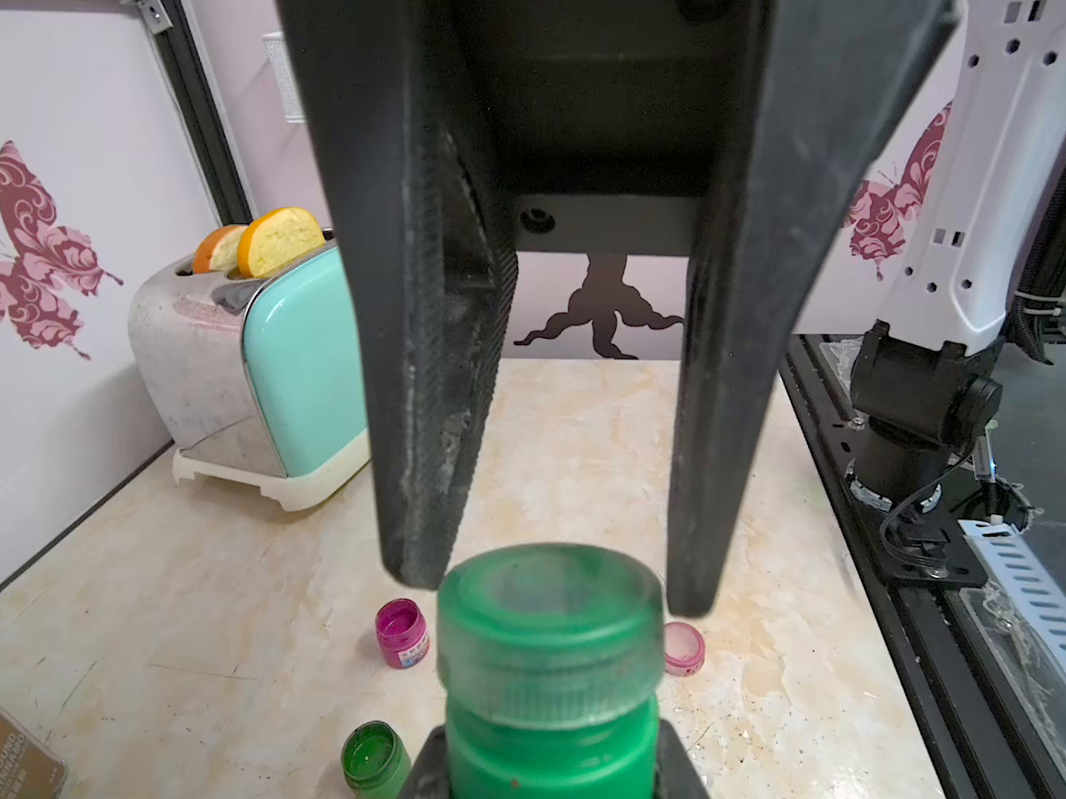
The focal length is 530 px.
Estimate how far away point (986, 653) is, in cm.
35.2
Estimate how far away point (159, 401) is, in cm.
50.0
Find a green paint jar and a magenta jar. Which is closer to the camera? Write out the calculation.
Green paint jar: at (548, 610), depth ~ 7.3 cm
Magenta jar: at (400, 621), depth ~ 37.6 cm
Compare the depths: 7.3 < 37.6
Answer: green paint jar
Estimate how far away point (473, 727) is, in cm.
7.2
